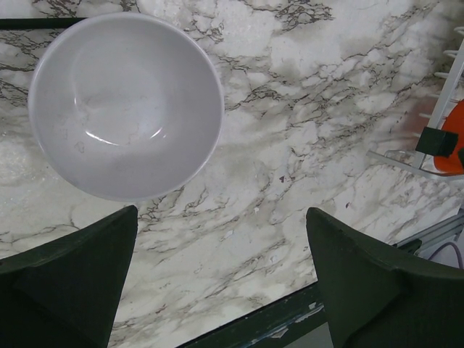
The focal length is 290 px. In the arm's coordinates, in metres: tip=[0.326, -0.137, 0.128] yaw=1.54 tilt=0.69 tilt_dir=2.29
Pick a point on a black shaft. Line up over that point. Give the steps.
Black shaft: pixel (34, 25)
Spot straight below the gripper: (175, 170)
Offset right in the picture ≈ -0.064 m
Offset up in the picture ≈ 0.092 m
Picture right, in the arm's axes = (cos(yaw), sin(yaw)) = (cos(1.54), sin(1.54)) = (0.031, 1.000)
Picture up, in the arm's axes = (-sin(yaw), cos(yaw)) = (-1.000, 0.031)
Move = offset right × picture right + offset up × picture up = -0.064 × (0.031, 1.000) + 0.092 × (-1.000, 0.031) = (-0.094, -0.061) m
Goal = tip + move = (0.326, -0.137) + (-0.094, -0.061) = (0.232, -0.198) m
Distance to move = √((-0.094)² + (-0.061)²) = 0.112 m
Lined up before the move (within 0.02 m)? 0.112 ≥ 0.02, so no
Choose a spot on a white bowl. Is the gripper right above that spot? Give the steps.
White bowl: pixel (126, 104)
Spot straight below the gripper: (175, 170)
Offset right in the picture ≈ -0.020 m
Offset up in the picture ≈ 0.042 m
Picture right, in the arm's axes = (cos(yaw), sin(yaw)) = (cos(1.54), sin(1.54)) = (0.031, 1.000)
Picture up, in the arm's axes = (-sin(yaw), cos(yaw)) = (-1.000, 0.031)
Move = offset right × picture right + offset up × picture up = -0.020 × (0.031, 1.000) + 0.042 × (-1.000, 0.031) = (-0.043, -0.019) m
Goal = tip + move = (0.326, -0.137) + (-0.043, -0.019) = (0.283, -0.156) m
Distance to move = √((-0.043)² + (-0.019)²) = 0.047 m
Lined up (within 0.02 m)? 0.047 ≥ 0.02, so no
